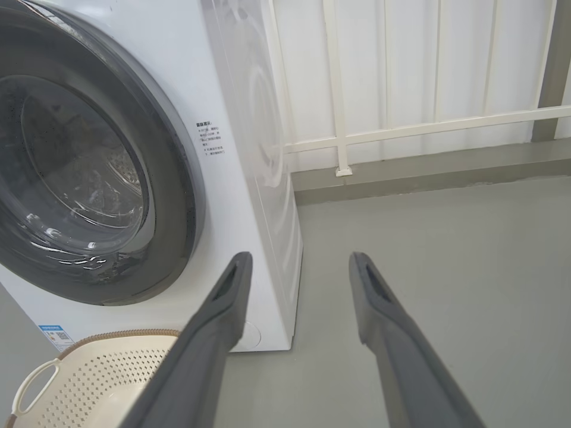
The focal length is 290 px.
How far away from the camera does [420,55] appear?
0.935 m

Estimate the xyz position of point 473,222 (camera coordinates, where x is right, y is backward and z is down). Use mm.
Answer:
(554, -843, 25)

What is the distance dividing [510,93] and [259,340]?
1.154m

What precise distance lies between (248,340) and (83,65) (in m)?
0.506

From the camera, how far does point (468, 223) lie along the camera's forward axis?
0.841 metres

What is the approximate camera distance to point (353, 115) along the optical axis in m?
1.032

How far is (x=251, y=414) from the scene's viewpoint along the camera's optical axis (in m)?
0.494

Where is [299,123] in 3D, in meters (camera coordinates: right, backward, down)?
(0.050, -1.042, -0.326)

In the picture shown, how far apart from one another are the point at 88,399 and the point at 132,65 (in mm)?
610

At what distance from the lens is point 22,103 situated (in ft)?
1.380

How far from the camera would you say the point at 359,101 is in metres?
1.009

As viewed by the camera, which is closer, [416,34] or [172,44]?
[172,44]

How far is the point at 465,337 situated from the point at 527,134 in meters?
0.980

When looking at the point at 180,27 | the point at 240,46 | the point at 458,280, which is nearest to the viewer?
the point at 180,27

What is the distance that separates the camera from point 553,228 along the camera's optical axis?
0.750 metres

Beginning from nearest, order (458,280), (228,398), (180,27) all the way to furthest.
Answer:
(180,27)
(228,398)
(458,280)

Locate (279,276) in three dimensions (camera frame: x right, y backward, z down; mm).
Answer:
(-10, -531, 114)

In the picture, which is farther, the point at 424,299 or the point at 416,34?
the point at 416,34

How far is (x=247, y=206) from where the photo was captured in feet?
1.388

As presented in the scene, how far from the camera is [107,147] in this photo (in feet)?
1.422

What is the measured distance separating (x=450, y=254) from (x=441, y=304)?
0.619 ft

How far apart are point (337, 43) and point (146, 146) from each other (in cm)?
77.4

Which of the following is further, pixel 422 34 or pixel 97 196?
pixel 422 34
